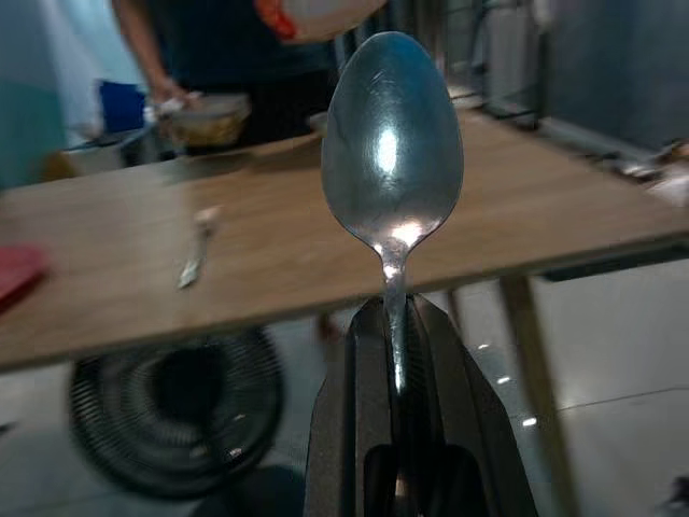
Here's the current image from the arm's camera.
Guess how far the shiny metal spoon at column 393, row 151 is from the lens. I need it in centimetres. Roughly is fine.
12 cm

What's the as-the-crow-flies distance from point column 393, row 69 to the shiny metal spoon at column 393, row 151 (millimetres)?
24 mm

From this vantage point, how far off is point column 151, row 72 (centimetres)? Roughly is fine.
89 cm

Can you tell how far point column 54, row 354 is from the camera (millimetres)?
355 mm

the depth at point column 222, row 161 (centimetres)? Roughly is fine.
82 cm

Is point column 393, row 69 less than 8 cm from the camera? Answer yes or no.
no

